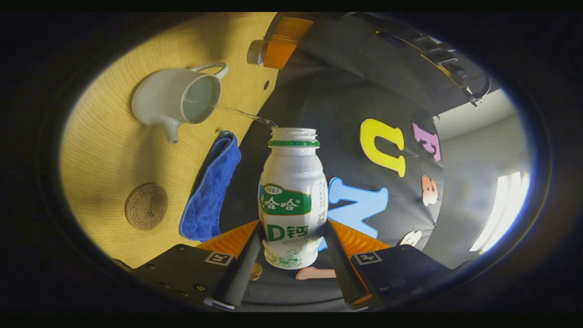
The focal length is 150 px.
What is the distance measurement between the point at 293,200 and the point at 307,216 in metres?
0.02

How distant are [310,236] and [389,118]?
2.509 feet

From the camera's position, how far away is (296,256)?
11.8 cm

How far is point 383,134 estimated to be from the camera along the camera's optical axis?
579 mm

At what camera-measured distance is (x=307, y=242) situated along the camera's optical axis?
0.12m

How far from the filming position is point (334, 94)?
0.59 meters

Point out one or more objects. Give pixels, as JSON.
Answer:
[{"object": "folded blue towel", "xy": [211, 191]}, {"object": "water bottle", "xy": [292, 196]}, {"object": "teapot", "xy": [177, 101]}, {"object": "round coaster", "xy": [146, 206]}]

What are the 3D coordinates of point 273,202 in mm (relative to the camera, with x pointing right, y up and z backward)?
(-14, -33, -109)

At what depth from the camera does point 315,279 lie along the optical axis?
396 mm

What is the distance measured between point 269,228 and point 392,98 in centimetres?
91.5

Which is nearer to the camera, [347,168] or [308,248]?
[308,248]

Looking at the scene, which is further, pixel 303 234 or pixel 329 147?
pixel 329 147

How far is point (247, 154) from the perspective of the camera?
1.747 ft

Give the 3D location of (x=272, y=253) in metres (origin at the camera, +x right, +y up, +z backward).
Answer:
(-0.018, -0.102, -0.122)

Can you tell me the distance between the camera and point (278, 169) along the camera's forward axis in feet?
0.36

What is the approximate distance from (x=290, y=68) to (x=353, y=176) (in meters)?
0.67

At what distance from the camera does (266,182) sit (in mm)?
112
